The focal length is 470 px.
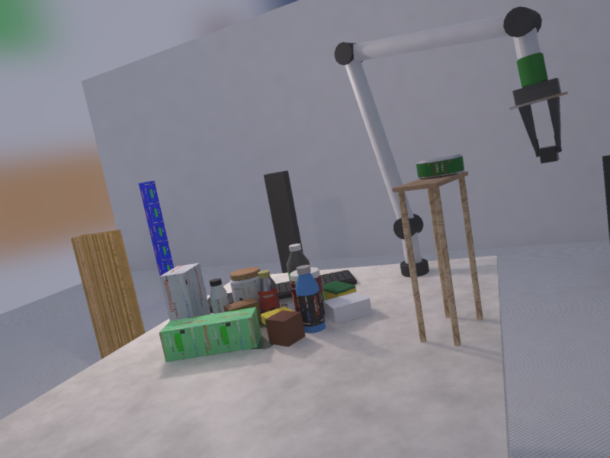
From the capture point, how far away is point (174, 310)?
111.9 centimetres

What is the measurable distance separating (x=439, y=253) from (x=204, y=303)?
1.949ft

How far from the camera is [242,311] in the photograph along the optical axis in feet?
3.362

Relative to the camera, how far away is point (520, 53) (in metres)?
0.997

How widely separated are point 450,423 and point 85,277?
8.314ft

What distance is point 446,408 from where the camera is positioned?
2.116 ft

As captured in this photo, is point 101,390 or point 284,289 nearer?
point 101,390

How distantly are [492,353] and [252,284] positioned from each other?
2.020ft

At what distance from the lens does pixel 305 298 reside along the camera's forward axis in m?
1.001

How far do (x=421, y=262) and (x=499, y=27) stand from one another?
1.977 feet

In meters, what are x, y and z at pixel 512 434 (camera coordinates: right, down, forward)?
(0.705, 0.697, 1.595)

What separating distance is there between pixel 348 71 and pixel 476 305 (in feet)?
2.383

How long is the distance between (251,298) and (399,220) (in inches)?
17.75

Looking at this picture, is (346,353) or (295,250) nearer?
(346,353)

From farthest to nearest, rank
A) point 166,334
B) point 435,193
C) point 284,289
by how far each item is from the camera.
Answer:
1. point 284,289
2. point 166,334
3. point 435,193

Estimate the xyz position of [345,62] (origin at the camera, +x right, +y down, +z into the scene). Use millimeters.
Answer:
(109, -451, 1280)

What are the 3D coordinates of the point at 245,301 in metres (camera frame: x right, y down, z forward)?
(-0.149, 0.179, 1.167)

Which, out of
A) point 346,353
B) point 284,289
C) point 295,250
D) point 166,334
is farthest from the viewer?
point 284,289

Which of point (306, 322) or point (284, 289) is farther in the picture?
point (284, 289)

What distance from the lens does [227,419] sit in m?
0.720

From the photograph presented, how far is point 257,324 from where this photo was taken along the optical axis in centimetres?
102.3

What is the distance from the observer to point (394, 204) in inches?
50.78

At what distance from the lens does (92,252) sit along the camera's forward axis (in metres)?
2.635
